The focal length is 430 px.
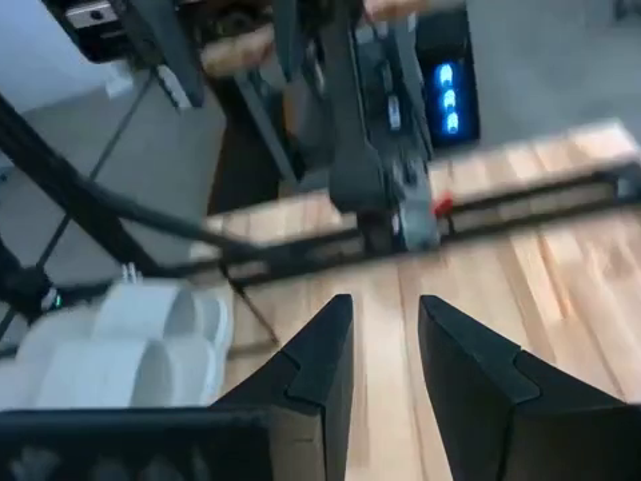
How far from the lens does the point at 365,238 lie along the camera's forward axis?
0.639 metres

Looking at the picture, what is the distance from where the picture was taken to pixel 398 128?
1.878 metres

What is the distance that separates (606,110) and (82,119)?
3.706 m

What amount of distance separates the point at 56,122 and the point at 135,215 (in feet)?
12.627

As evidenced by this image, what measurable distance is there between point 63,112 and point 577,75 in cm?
395.7

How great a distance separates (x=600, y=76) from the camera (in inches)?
80.03

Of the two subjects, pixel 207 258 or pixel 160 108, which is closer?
pixel 207 258

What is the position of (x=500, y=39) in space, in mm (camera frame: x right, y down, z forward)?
(1115, -1246, 2584)

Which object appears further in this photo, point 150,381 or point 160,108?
point 160,108

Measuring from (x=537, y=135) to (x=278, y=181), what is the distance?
1.191m

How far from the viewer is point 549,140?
694 millimetres

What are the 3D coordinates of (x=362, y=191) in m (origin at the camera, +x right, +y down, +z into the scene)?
(0.054, -0.062, 0.547)

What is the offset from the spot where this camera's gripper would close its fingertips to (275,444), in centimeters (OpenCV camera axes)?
(-2.3, 0.1, -6.8)

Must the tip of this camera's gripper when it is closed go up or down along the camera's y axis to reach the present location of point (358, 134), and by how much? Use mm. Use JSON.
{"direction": "up", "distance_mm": 146}

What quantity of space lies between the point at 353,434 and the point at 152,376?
0.799ft

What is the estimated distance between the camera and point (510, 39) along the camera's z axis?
2.542m

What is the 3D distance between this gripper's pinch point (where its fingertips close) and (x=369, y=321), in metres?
0.491

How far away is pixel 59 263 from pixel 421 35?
7.316 feet

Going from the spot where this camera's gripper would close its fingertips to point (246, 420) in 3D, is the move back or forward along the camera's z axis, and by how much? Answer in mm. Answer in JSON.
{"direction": "back", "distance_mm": 71}

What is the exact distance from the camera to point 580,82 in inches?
80.87

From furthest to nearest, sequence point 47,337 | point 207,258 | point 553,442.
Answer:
point 207,258 → point 47,337 → point 553,442

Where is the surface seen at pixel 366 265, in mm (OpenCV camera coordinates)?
(71, 37, 655)

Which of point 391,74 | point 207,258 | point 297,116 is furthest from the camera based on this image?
point 297,116

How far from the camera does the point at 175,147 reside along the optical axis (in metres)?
2.831

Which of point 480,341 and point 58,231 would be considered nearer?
point 480,341

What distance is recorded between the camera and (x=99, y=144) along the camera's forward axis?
3.183 metres

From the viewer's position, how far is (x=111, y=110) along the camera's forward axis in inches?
141.06
